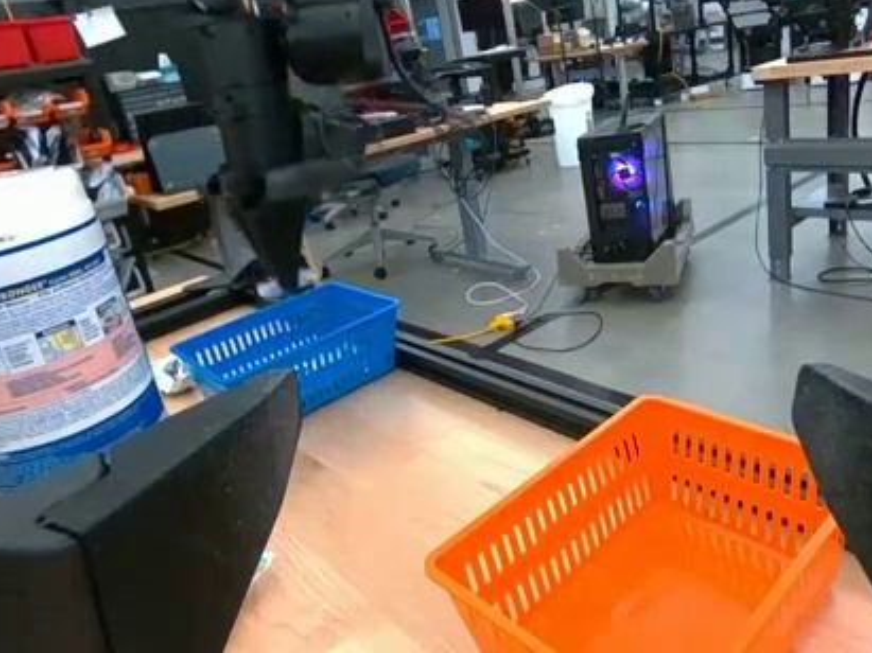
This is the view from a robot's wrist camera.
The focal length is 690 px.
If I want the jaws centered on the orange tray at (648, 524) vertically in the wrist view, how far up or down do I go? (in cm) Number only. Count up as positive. -18.4
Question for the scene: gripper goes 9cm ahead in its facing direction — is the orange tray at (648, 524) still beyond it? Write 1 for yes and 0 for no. 1
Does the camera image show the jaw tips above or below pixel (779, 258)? below
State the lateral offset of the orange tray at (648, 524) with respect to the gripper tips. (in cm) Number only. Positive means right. 7.4
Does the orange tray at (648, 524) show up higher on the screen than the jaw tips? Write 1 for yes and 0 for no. 0
